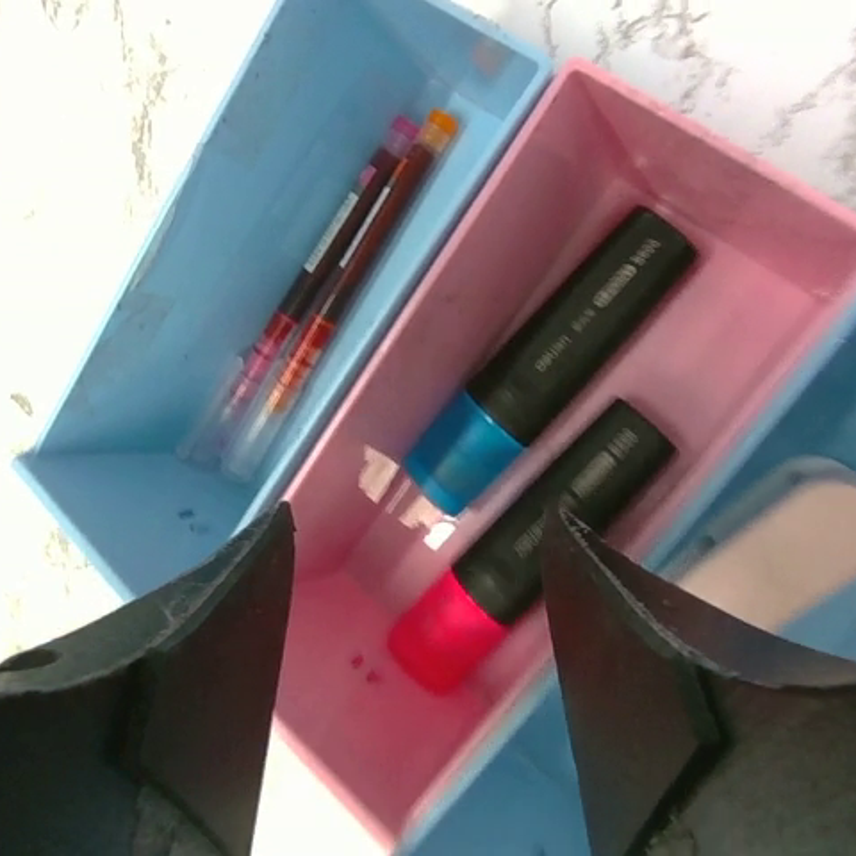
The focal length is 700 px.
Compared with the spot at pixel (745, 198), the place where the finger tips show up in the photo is lower.
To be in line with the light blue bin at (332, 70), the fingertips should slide 0.9 inches to the left.
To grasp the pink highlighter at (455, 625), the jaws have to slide right.
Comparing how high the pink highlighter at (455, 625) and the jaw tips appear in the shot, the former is lower.
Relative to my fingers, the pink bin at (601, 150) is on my right.
